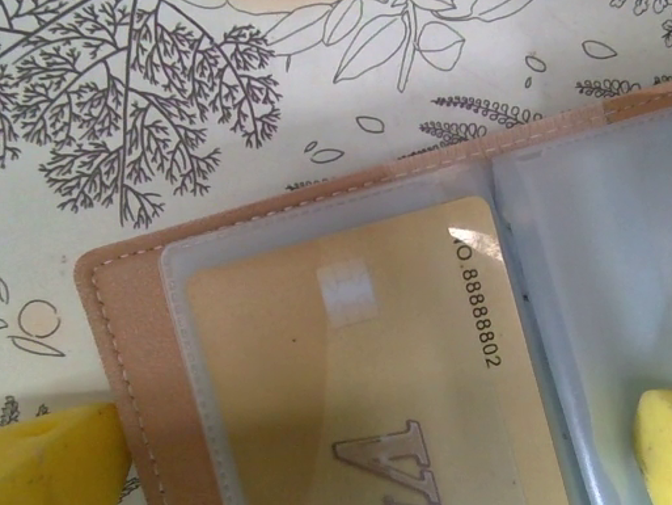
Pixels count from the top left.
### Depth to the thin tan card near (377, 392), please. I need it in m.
0.09

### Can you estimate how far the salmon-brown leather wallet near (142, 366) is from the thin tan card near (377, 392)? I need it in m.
0.04

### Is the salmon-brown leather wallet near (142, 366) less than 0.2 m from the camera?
yes

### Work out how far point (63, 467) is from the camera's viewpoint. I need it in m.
0.08

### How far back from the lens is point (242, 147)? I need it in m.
0.10

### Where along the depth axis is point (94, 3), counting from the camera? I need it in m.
0.10

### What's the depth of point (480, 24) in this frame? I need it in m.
0.10

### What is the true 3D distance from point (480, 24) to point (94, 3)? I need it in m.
0.07

